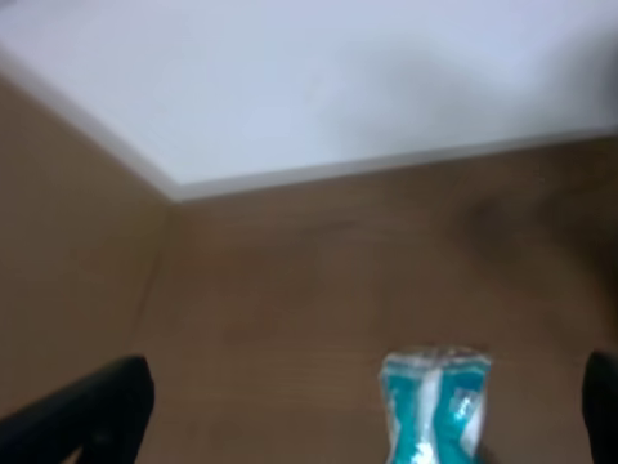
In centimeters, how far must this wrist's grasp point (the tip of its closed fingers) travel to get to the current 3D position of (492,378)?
41.0

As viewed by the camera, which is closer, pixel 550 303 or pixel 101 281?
pixel 550 303

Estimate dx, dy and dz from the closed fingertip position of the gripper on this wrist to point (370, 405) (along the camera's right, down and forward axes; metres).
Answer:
(0.063, 0.167, 0.384)

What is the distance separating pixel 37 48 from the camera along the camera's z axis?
1.774ft

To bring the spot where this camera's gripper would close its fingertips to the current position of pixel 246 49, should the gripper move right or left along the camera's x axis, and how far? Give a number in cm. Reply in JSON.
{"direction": "left", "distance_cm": 7.9}

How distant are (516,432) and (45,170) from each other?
2.118ft

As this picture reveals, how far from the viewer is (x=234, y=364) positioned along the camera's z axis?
583mm

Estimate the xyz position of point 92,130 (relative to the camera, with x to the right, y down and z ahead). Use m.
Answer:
(-0.315, -0.148, 0.642)

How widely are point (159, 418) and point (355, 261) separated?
34.8 centimetres

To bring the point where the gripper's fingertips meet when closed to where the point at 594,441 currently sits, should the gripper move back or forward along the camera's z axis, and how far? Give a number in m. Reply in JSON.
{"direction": "back", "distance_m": 0.022}

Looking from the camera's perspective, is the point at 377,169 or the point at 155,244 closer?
the point at 377,169

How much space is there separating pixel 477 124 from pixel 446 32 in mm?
146

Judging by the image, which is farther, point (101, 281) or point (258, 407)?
point (101, 281)

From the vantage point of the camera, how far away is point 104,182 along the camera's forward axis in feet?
2.15

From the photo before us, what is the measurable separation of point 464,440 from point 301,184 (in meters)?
0.43

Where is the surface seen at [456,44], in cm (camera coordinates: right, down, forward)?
(15.8, -20.1, 43.3)

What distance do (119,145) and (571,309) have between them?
66.6cm

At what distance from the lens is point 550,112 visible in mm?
490

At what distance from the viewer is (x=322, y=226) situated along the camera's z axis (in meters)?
0.63

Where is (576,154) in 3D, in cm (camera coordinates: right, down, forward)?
(34.5, -10.1, 50.7)

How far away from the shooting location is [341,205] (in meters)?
0.63

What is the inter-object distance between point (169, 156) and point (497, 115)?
0.50 metres

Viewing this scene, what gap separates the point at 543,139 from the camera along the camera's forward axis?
0.53 m

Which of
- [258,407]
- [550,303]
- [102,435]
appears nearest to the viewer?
[102,435]

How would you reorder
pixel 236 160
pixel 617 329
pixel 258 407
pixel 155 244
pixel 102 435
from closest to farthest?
pixel 102 435, pixel 617 329, pixel 258 407, pixel 236 160, pixel 155 244

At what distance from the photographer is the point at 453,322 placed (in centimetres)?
48.0

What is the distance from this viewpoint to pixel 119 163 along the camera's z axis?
0.68 metres
